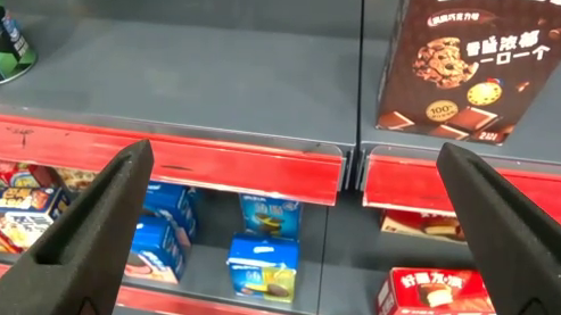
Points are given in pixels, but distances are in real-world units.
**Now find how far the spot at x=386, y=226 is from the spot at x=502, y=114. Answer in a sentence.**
Measured in 3D, the distance from the spot at x=502, y=114 to the spot at x=386, y=226 is 442 mm.

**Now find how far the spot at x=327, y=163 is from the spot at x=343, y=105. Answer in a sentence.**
Measured in 3D, the distance from the spot at x=343, y=105 to the spot at x=327, y=163 is 63 mm.

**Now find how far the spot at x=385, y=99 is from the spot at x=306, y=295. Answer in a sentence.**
Measured in 3D, the distance from the spot at x=306, y=295 to the spot at x=385, y=99 is 426 mm.

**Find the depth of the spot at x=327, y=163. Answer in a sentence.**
Seen from the camera, the spot at x=327, y=163 lies at a depth of 283 mm.

